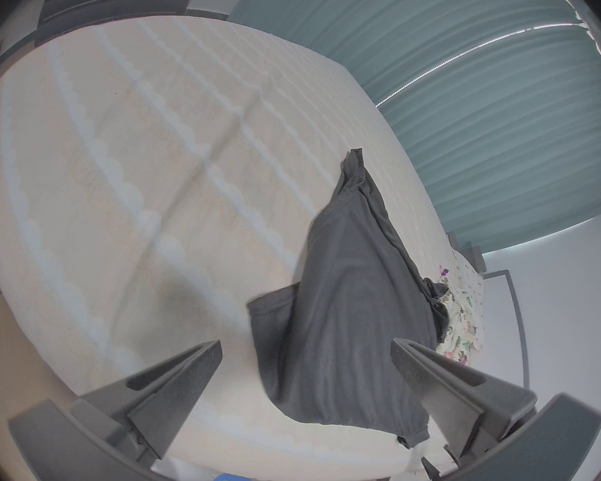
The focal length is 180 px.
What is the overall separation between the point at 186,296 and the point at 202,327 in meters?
0.025

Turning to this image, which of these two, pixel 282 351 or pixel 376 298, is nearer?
pixel 282 351

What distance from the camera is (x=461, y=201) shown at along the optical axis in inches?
50.09

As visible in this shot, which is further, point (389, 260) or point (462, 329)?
point (462, 329)

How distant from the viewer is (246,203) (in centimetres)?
17.2

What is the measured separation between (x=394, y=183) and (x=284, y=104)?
422 mm

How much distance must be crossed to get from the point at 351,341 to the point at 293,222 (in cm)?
15.8

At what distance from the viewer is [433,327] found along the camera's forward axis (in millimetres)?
409

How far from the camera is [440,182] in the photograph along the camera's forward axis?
4.224 ft

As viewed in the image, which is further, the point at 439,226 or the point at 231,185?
the point at 439,226

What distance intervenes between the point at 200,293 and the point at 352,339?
17.9 cm

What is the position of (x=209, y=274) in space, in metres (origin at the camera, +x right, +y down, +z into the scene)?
(-0.069, 0.025, 0.130)

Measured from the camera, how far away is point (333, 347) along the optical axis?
0.178m

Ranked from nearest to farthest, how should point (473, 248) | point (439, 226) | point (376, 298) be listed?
point (376, 298) < point (439, 226) < point (473, 248)

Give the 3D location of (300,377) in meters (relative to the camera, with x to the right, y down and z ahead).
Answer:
(-0.001, 0.125, 0.143)

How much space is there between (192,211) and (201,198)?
0.014m

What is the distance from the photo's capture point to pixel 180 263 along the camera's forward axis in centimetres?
11.9

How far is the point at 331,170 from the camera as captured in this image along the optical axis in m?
0.293

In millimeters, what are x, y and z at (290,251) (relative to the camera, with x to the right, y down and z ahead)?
(-11, 11, 188)

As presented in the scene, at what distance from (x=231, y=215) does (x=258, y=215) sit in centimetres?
2.8

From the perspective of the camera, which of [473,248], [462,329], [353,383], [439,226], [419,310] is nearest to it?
[353,383]

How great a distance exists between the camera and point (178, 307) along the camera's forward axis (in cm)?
10.8

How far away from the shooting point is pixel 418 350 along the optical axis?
0.066m
